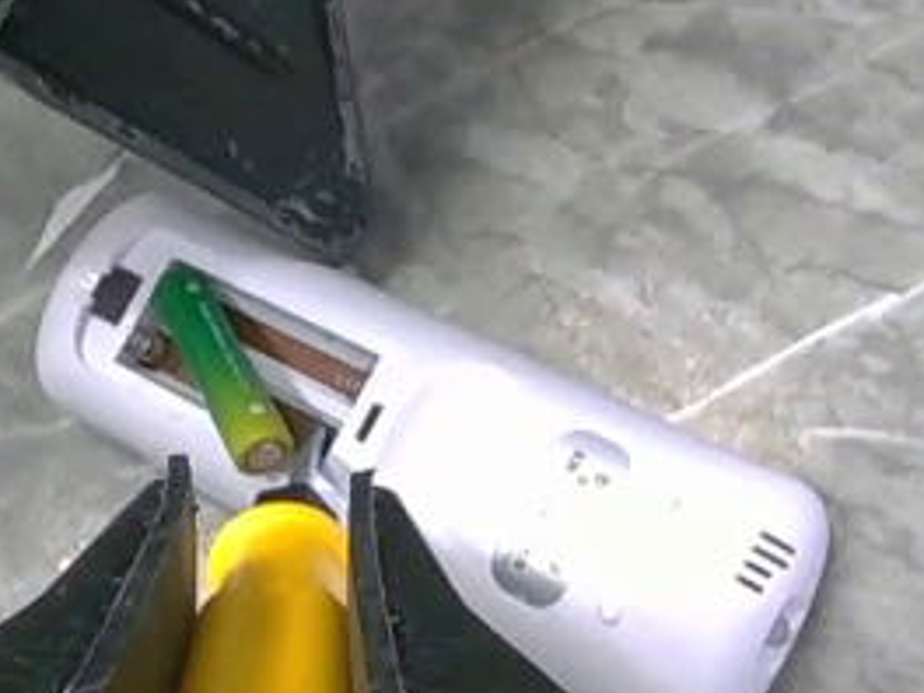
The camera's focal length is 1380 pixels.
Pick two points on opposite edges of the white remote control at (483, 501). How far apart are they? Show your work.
True size: about 14.0 cm
Opposite edges: (50, 304), (792, 643)
Size in pixels = sqrt((792 - 50)^2 + (643 - 304)^2) = 816 px
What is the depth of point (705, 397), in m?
0.228
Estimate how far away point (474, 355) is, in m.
0.226
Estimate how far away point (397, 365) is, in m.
0.228
